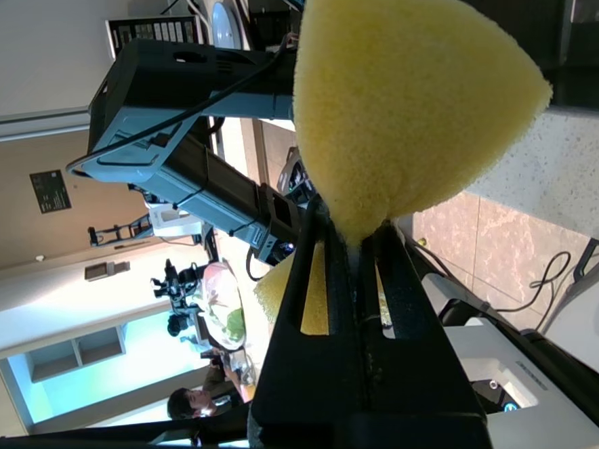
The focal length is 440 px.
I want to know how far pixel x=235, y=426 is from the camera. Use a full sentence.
From where the picture was taken, pixel x=235, y=426 is about 34.2 centimetres away.
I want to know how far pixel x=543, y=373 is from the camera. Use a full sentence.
From where the picture was taken, pixel x=543, y=373 is about 48.9 centimetres away.
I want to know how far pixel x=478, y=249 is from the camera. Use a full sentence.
From where the picture was taken, pixel x=478, y=249 is about 168.5 centimetres away.
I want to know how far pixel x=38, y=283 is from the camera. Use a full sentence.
From where the picture was taken, pixel x=38, y=283 is about 323.3 centimetres away.
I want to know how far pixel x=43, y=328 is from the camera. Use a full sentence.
From where the picture was taken, pixel x=43, y=328 is about 318.1 centimetres away.
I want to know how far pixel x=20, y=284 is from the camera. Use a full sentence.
From where the picture was taken, pixel x=20, y=284 is about 321.5 centimetres away.
